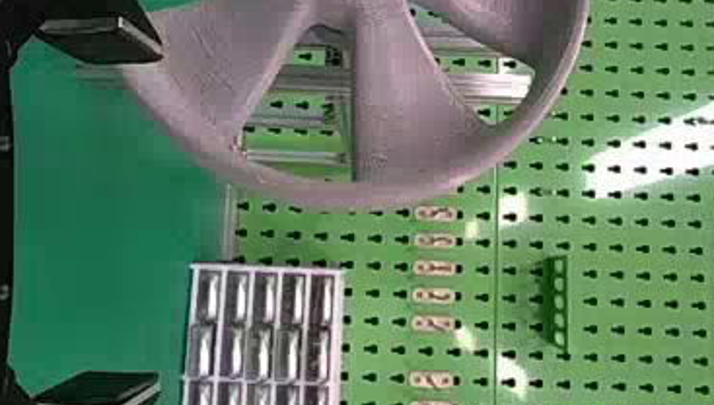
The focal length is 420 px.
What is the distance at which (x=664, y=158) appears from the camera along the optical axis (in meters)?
0.775

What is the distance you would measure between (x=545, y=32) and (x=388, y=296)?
22.07 inches

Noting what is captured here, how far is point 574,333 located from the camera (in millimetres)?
668

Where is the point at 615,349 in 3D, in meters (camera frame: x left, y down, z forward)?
(-0.459, 0.261, 0.721)

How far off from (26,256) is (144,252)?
172 millimetres

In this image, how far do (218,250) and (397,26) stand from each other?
0.578 metres

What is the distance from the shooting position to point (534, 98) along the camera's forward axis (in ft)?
0.787

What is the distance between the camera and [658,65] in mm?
801

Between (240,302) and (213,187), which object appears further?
(213,187)

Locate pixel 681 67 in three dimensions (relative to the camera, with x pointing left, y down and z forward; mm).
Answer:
(-628, -262, 800)

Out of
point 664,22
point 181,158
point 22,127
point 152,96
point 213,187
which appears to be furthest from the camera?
point 664,22

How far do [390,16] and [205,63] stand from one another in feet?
0.353

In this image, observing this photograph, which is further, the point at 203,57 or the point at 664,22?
the point at 664,22

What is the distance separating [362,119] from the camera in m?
0.247

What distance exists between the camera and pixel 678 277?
0.740m

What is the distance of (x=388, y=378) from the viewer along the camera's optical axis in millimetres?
722

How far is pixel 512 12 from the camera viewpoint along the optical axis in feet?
0.876

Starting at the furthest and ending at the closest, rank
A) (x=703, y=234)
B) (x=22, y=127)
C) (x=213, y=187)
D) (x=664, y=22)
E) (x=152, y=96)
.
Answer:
(x=664, y=22)
(x=703, y=234)
(x=213, y=187)
(x=22, y=127)
(x=152, y=96)

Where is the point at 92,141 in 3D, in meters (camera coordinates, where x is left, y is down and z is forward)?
(0.251, -0.058, 0.403)

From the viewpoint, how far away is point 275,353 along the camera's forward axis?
58.6cm

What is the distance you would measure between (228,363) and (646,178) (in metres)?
0.794

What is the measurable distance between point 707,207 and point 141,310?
952mm

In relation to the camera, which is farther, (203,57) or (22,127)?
(22,127)
